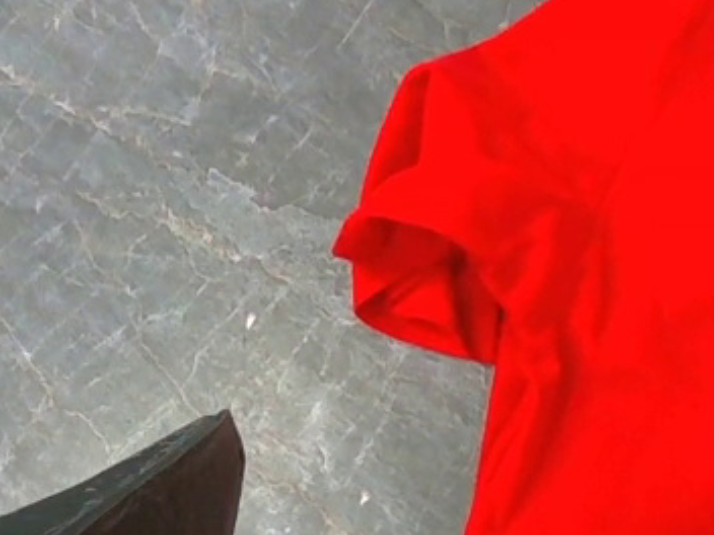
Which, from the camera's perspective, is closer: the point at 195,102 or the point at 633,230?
the point at 633,230

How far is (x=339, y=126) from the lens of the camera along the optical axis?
329 millimetres

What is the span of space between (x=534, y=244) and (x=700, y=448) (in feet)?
0.273

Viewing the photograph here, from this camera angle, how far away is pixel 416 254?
278 millimetres

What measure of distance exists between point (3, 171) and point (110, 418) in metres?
0.105

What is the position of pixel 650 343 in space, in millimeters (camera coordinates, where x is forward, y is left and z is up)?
(272, -95, -24)

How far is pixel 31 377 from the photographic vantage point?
0.314 meters

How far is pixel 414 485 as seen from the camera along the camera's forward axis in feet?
0.909

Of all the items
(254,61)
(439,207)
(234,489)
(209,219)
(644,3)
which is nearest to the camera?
(234,489)

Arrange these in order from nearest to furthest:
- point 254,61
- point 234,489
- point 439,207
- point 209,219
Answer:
point 234,489 → point 439,207 → point 209,219 → point 254,61

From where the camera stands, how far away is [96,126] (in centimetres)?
34.6

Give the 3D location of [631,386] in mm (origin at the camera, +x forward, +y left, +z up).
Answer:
(268, -88, -38)

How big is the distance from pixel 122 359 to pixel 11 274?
0.177 ft

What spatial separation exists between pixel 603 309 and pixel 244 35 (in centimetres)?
17.4

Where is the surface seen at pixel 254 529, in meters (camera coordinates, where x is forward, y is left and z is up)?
(0.281, 0.032, -0.084)

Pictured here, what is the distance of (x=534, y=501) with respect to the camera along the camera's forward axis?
257 mm

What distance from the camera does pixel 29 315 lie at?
322mm

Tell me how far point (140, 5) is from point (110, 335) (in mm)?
134

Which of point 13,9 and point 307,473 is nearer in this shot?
point 307,473

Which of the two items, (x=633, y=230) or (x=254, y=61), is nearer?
(x=633, y=230)

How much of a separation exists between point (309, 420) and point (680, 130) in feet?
0.523

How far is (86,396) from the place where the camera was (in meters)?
0.308

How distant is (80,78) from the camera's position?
13.99 inches
